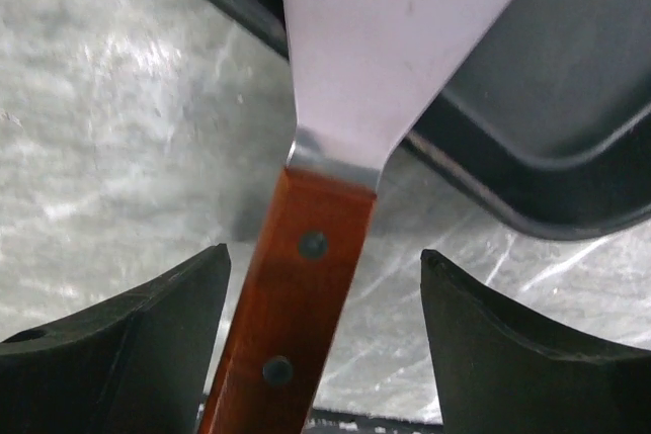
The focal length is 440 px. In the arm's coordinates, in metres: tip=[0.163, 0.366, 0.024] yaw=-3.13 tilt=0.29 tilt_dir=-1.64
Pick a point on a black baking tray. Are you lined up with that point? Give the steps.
Black baking tray: at (594, 109)
Going straight down, the gripper lands at: (322, 254)
Error right in the picture ≈ 0.088 m
Error up in the picture ≈ 0.044 m
Picture right, in the arm's axes = (cos(yaw), sin(yaw)) = (cos(-3.13), sin(-3.13)) = (-1.000, -0.012)
Picture up, in the arm's axes = (-sin(yaw), cos(yaw)) = (0.012, -1.000)
Move = error right × picture right + error up × picture up = 0.088 × (-1.000, -0.012) + 0.044 × (0.012, -1.000) = (-0.087, -0.045) m
New position = tip + move = (0.163, 0.366) + (-0.087, -0.045) = (0.076, 0.321) m
Distance to move = √((-0.087)² + (-0.045)²) = 0.098 m
Lined up (within 0.02 m)? 0.098 ≥ 0.02, so no
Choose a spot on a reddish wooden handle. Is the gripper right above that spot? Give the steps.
Reddish wooden handle: at (317, 221)
Going straight down, the gripper lands at: (322, 254)
Error right in the picture ≈ 0.000 m
Error up in the picture ≈ 0.029 m
Picture right, in the arm's axes = (cos(yaw), sin(yaw)) = (cos(-3.13), sin(-3.13)) = (-1.000, -0.012)
Picture up, in the arm's axes = (-sin(yaw), cos(yaw)) = (0.012, -1.000)
Move = error right × picture right + error up × picture up = 0.000 × (-1.000, -0.012) + 0.029 × (0.012, -1.000) = (0.000, -0.029) m
New position = tip + move = (0.163, 0.366) + (0.000, -0.029) = (0.163, 0.337) m
Distance to move = √(0.000² + (-0.029)²) = 0.029 m
Lined up (within 0.02 m)? 0.029 ≥ 0.02, so no
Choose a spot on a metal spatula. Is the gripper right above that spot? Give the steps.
Metal spatula: at (389, 16)
Going straight down, the gripper lands at: (322, 254)
Error right in the picture ≈ 0.016 m
Error up in the picture ≈ 0.079 m
Picture right, in the arm's axes = (cos(yaw), sin(yaw)) = (cos(-3.13), sin(-3.13)) = (-1.000, -0.012)
Picture up, in the arm's axes = (-sin(yaw), cos(yaw)) = (0.012, -1.000)
Move = error right × picture right + error up × picture up = 0.016 × (-1.000, -0.012) + 0.079 × (0.012, -1.000) = (-0.015, -0.079) m
New position = tip + move = (0.163, 0.366) + (-0.015, -0.079) = (0.148, 0.287) m
Distance to move = √((-0.015)² + (-0.079)²) = 0.080 m
Lined up (within 0.02 m)? 0.080 ≥ 0.02, so no
